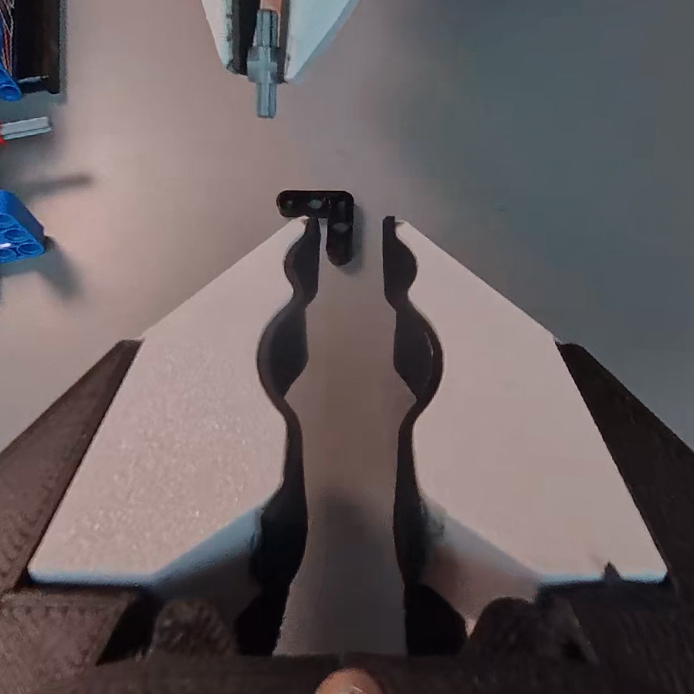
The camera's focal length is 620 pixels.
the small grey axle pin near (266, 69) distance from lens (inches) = 5.2
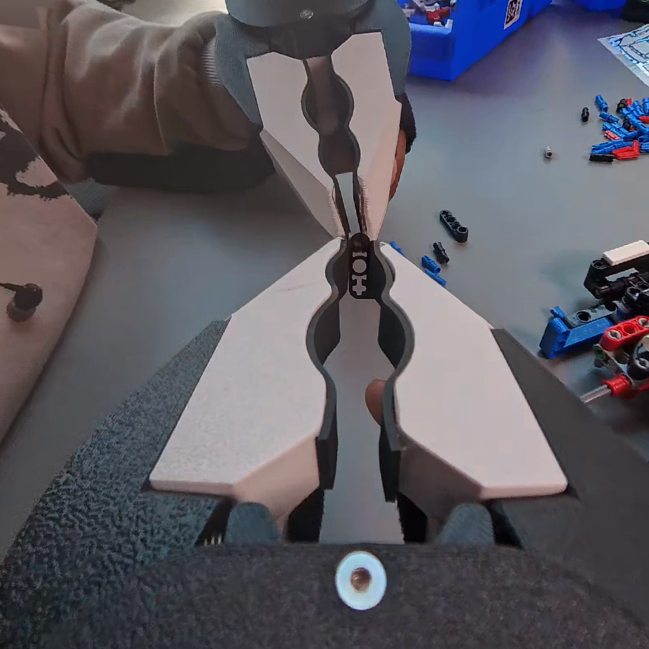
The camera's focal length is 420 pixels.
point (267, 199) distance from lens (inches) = 12.9
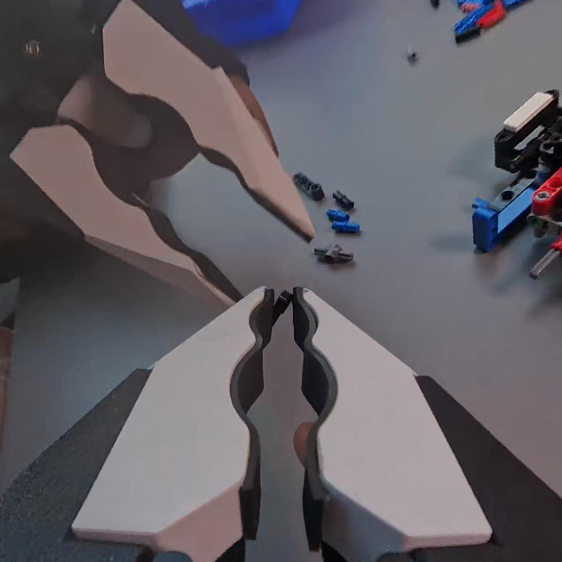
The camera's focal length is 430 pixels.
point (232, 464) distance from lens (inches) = 2.8
